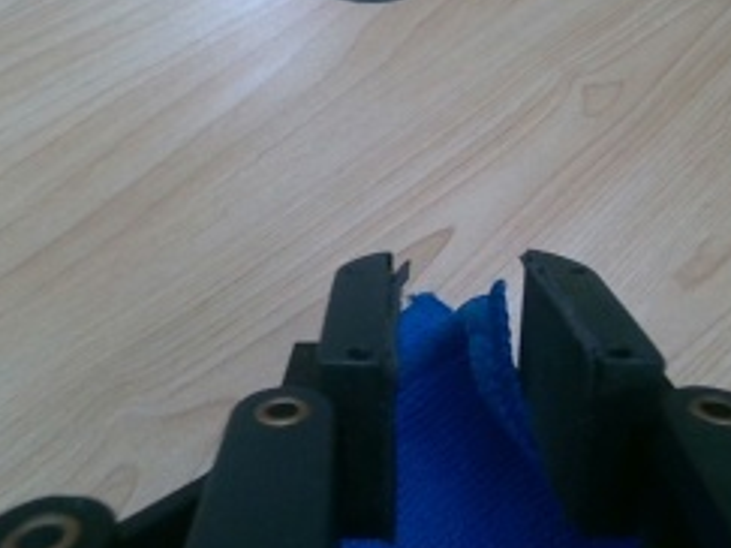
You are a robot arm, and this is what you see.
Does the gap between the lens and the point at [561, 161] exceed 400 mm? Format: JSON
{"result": false}
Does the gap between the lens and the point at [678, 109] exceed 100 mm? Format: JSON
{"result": true}
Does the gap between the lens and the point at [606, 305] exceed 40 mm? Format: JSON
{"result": true}
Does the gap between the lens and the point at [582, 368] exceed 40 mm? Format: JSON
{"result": true}
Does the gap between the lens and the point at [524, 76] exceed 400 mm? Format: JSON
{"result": false}
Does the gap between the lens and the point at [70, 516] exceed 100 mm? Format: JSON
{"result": false}
